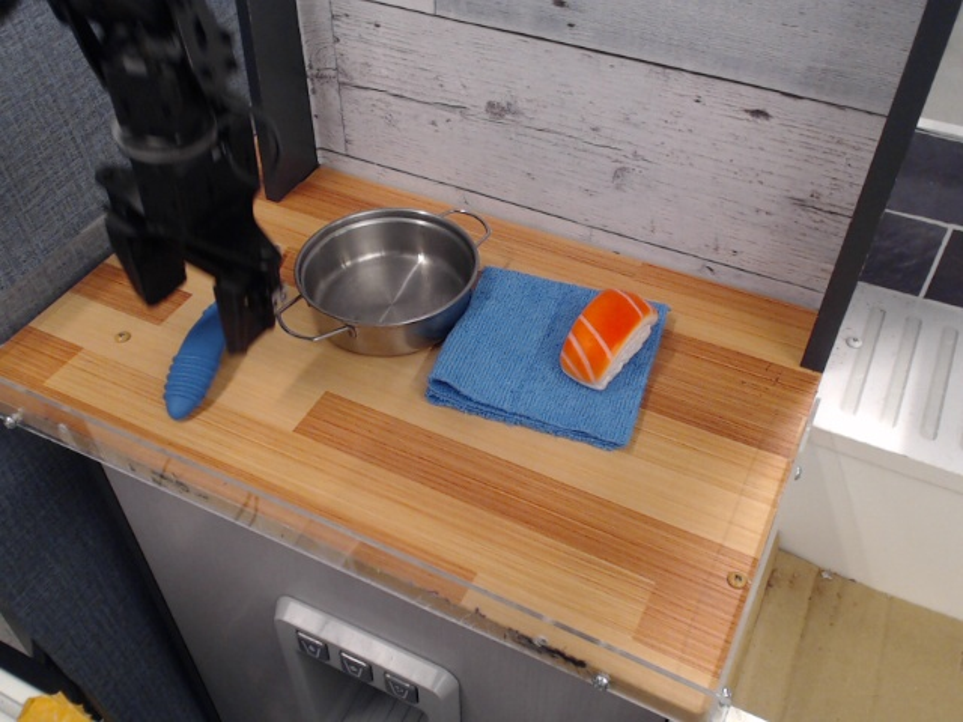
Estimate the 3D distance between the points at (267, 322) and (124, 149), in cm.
11.2
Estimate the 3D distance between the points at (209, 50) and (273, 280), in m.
0.098
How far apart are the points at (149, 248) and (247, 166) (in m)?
0.070
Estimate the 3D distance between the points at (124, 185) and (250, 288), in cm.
7.6
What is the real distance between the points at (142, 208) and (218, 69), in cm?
7.9
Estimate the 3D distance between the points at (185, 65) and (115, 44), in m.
0.027
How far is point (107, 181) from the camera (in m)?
0.411
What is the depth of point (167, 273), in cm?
45.1
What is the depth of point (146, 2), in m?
0.300
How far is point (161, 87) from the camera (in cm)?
34.0
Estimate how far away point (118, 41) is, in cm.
34.3
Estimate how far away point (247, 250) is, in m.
0.388
